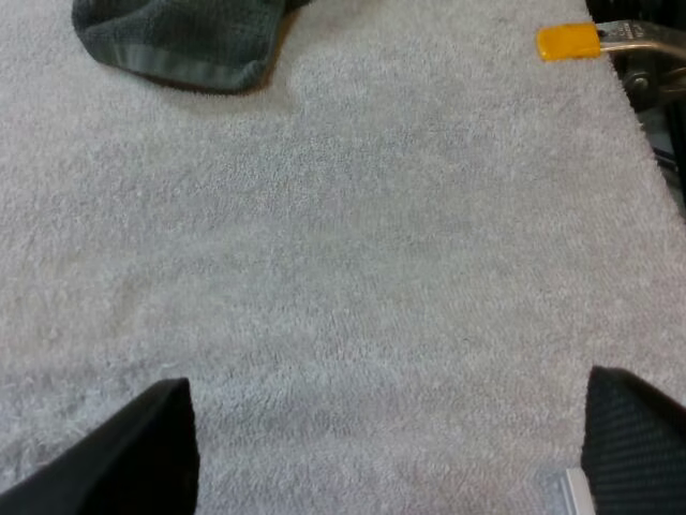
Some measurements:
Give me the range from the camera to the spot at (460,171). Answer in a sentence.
In this image, the depth of the spot at (460,171) is roughly 35.8 cm.
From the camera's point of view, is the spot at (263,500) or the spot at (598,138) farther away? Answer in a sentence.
Ranking the spot at (598,138) and the spot at (263,500) by depth, the farther comes out as the spot at (598,138).
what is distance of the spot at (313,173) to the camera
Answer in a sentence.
Along the camera's viewing axis, the spot at (313,173) is 37.4 cm out.
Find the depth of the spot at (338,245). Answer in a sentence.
The spot at (338,245) sits 34.3 cm from the camera.
